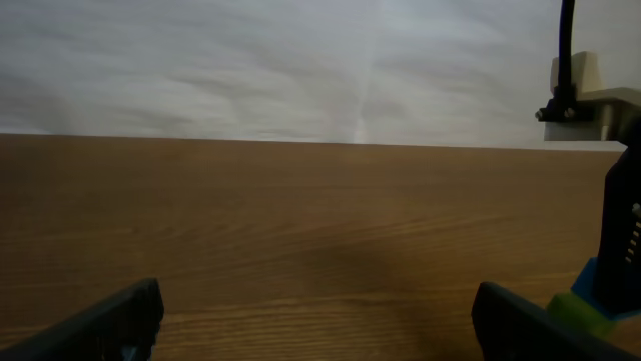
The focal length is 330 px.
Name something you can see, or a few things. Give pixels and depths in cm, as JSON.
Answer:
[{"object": "blue cube", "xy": [591, 278], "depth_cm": 19.7}, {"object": "pale wall", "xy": [301, 60], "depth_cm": 57.9}, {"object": "green cube", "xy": [580, 310], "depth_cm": 20.4}]

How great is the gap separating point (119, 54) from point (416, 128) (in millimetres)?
570

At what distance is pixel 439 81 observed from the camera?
0.66m

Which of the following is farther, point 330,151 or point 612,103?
point 330,151

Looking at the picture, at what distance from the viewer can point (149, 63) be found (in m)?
0.53

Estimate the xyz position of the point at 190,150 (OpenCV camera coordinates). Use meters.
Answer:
(-0.214, -0.053, 0.566)

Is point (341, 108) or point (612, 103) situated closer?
point (612, 103)

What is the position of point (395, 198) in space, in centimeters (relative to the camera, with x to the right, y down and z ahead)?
(12.9, 2.6, 51.3)

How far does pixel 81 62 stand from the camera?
0.51 meters

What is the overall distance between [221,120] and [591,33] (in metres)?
0.78

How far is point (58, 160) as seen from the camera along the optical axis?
48.5 centimetres

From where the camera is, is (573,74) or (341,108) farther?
(341,108)

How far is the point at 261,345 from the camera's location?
10.65 inches

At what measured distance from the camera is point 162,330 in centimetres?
27.0

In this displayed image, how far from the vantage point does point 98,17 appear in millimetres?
483

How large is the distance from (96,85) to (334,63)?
0.40 meters

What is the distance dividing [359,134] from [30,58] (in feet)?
1.86

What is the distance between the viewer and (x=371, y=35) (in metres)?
0.58
